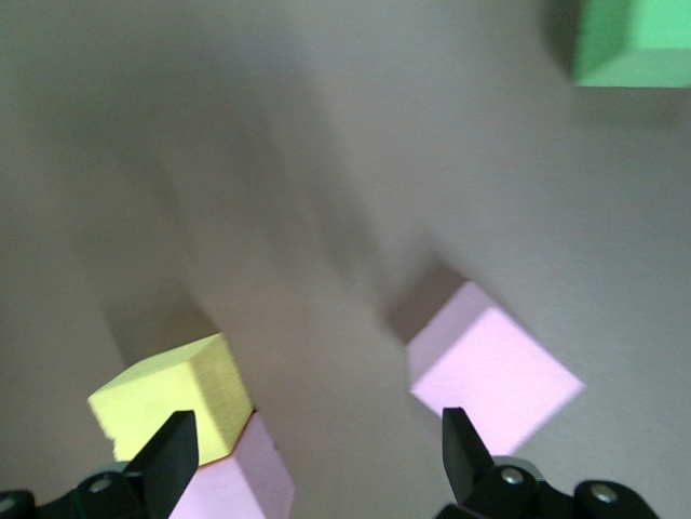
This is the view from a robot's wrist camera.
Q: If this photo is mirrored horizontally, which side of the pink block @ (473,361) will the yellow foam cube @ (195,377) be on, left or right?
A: Right.
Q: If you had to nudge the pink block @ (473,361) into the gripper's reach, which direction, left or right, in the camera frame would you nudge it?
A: Left.
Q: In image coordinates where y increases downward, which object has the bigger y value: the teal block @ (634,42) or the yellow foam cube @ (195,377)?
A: The yellow foam cube.
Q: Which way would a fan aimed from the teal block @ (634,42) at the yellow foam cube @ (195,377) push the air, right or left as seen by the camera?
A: Left.
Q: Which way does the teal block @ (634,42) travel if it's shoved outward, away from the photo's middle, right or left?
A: Right.
